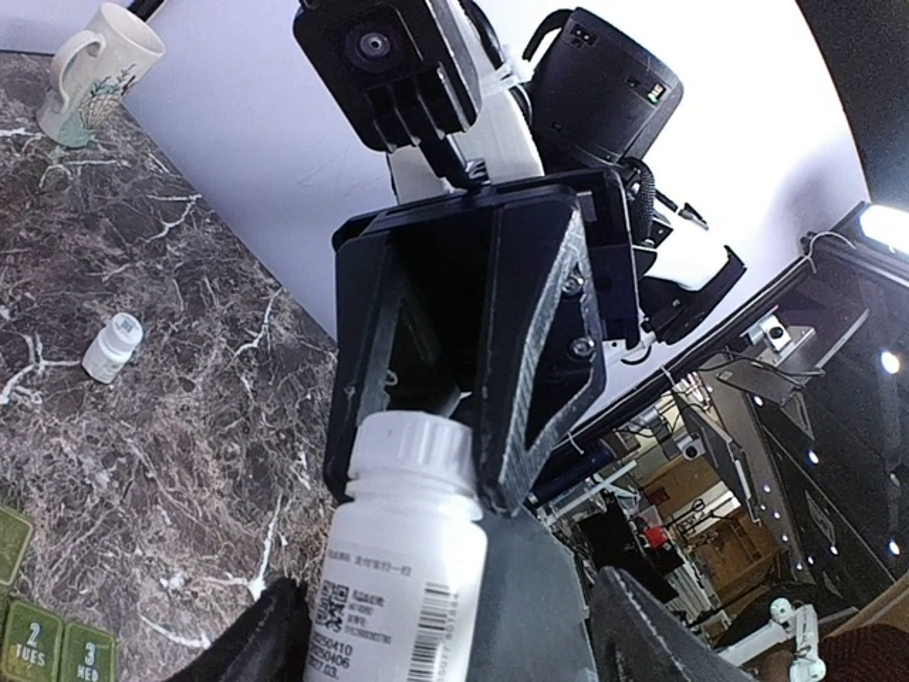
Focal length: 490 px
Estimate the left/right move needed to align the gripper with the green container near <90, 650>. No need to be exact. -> 17 centimeters left
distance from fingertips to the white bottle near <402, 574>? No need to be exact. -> about 2 centimeters
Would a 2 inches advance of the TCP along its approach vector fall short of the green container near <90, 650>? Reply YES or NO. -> NO
